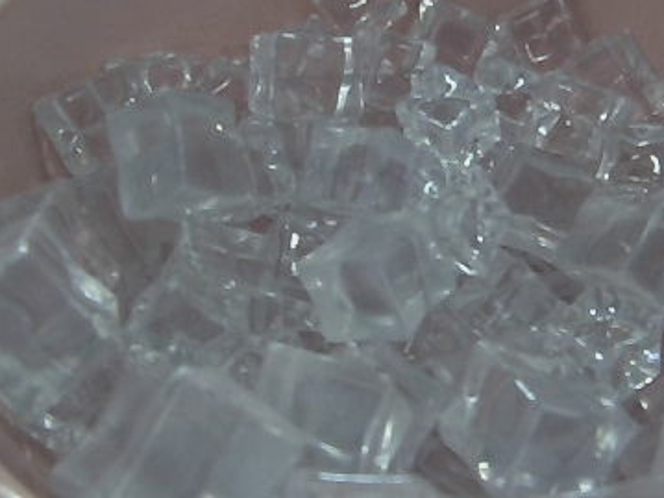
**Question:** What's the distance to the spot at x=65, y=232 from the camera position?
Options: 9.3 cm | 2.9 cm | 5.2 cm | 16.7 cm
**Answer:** 16.7 cm

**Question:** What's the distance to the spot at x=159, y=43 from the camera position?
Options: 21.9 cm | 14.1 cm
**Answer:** 21.9 cm

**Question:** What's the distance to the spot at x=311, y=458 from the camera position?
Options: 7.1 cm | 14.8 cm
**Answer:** 14.8 cm

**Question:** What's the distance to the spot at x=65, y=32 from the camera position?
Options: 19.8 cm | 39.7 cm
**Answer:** 19.8 cm

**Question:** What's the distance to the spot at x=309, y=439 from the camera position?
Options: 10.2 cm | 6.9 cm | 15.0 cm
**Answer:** 15.0 cm

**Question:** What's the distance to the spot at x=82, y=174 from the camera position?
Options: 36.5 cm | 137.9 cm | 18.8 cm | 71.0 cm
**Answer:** 18.8 cm

